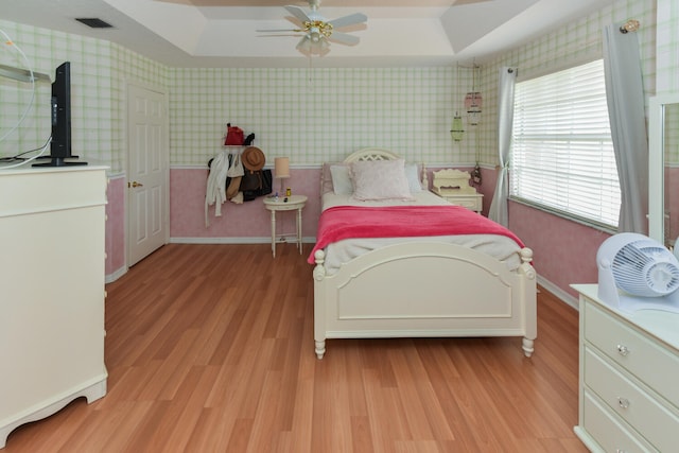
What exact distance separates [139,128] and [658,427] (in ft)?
17.5

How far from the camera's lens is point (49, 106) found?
4.29m

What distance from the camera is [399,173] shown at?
5109mm

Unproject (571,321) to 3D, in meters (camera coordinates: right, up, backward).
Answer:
(1.76, -0.73, -3.58)

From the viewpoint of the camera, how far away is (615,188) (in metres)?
3.45

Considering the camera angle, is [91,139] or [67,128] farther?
[91,139]

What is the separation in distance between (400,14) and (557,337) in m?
3.65

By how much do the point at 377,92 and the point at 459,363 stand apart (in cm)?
424

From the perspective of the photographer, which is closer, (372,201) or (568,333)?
(568,333)

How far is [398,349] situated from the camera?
313 centimetres

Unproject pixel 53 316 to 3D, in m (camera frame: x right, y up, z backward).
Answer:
(-1.36, -0.43, -2.24)

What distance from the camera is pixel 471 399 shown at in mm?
2490

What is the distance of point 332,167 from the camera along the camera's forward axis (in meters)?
5.64

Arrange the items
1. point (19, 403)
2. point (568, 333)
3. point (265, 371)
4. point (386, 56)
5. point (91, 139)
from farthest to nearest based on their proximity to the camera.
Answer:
point (386, 56)
point (91, 139)
point (568, 333)
point (265, 371)
point (19, 403)

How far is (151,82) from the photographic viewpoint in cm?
562

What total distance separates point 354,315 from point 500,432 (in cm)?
112

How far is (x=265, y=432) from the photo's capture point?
2.20 m

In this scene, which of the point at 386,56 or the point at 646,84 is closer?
the point at 646,84

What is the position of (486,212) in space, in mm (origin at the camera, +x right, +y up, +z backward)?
(1879, 176, -6031)

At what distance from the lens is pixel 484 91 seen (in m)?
6.06

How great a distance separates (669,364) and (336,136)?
5.16 meters

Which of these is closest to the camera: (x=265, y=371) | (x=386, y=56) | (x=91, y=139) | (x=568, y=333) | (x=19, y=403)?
(x=19, y=403)

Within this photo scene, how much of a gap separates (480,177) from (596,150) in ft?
8.37
